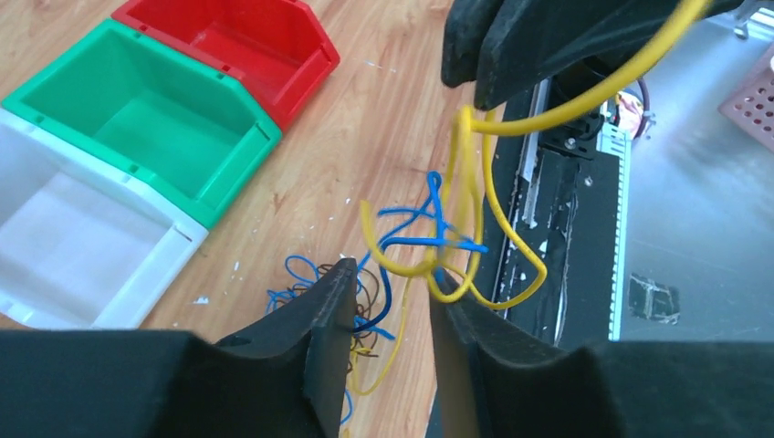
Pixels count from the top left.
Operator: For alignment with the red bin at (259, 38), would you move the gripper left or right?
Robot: left
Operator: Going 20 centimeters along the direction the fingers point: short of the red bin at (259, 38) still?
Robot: yes
